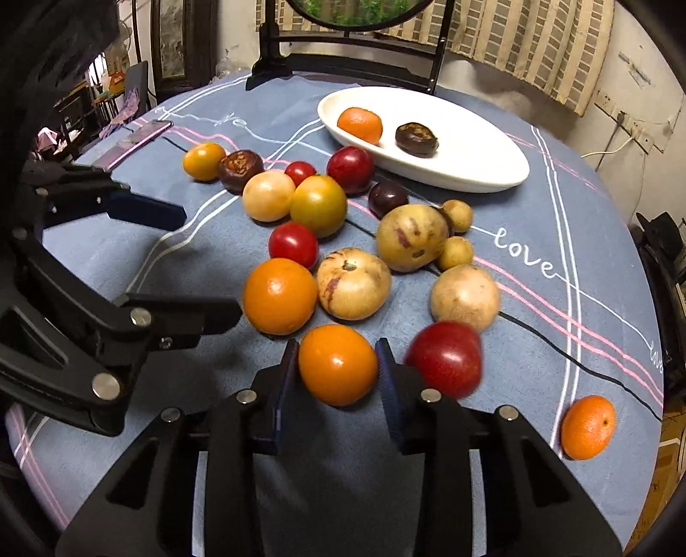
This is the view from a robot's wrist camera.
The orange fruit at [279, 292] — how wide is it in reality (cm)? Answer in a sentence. For the orange fruit at [279, 292], the width is 3.7 cm.
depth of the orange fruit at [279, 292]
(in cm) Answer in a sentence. From where the picture was taken, the orange fruit at [279, 292] is about 12.1 cm away.
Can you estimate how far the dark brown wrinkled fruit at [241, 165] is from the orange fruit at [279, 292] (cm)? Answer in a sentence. Between the orange fruit at [279, 292] and the dark brown wrinkled fruit at [241, 165], the distance is 14.1 cm.
